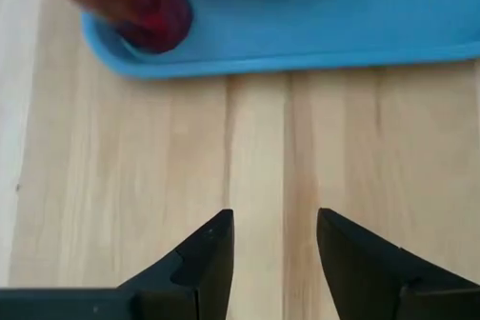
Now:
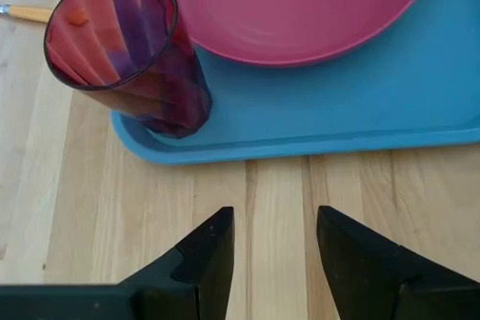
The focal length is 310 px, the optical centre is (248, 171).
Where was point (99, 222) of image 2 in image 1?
[73, 141]
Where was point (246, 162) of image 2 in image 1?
[226, 77]
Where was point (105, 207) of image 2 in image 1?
[79, 125]
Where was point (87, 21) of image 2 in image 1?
out of view
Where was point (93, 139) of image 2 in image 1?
[65, 54]
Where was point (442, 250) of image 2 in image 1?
[420, 173]
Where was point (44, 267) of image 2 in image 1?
[17, 187]
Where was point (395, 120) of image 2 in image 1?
[386, 38]
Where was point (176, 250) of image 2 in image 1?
on the gripper
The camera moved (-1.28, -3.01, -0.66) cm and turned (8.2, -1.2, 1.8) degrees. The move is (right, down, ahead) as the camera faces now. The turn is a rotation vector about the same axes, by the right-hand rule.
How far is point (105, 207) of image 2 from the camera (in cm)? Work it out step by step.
Same point in image 1: (79, 125)
Lens distortion: small
With the camera's turn undone = (79, 125) rotated by (-8.2, 1.2, -1.8) degrees = (88, 175)
Shift in y = 175 - 207 = -32 px
Pixels from centre = 175 - 171 = 4 px
Depth = (focal length * move down - pixels from centre * move ahead) / shift = (310 * (-3.01) - 4 * (-0.66)) / (-32) = (-933.1 - (-2.64)) / (-32) = -930.46 / (-32) = 29.1 cm
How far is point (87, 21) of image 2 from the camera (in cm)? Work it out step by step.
Same point in image 1: out of view, so can't triangulate
Depth by eye ≈ 21.1 cm
